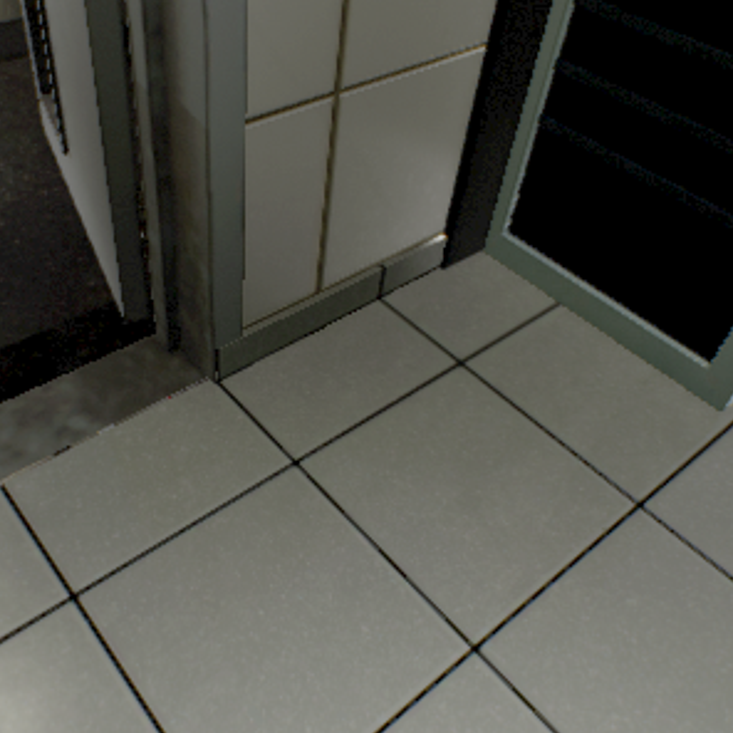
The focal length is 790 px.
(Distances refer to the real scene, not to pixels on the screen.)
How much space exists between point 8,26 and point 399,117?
204cm

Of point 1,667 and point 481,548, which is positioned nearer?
point 1,667

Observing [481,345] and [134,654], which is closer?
[134,654]

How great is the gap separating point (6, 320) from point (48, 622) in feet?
2.62

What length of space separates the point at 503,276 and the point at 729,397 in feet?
2.05

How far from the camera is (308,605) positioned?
4.65 ft

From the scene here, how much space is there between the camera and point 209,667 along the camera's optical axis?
4.31 feet

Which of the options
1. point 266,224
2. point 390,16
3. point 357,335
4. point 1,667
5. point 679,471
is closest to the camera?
point 1,667

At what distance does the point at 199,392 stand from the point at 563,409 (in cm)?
82

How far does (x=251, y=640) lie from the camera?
1.36m

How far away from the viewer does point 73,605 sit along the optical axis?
1.35 m

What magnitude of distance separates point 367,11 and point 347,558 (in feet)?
3.31

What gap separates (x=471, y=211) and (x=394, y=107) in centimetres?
49

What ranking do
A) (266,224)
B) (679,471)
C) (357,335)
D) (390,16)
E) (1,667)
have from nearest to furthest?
(1,667), (390,16), (266,224), (679,471), (357,335)

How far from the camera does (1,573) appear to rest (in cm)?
138

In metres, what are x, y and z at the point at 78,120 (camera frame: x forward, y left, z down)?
(1.72, 0.65, -0.55)

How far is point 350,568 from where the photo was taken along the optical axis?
148 cm

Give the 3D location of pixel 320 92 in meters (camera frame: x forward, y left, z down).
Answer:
(1.48, 0.09, -0.51)

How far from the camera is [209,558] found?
1.46 meters

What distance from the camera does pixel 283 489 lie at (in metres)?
1.59

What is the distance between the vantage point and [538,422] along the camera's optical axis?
180 centimetres

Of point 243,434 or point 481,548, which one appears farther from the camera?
point 243,434

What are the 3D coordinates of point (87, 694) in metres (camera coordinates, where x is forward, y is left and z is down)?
(1.25, 0.45, 0.53)
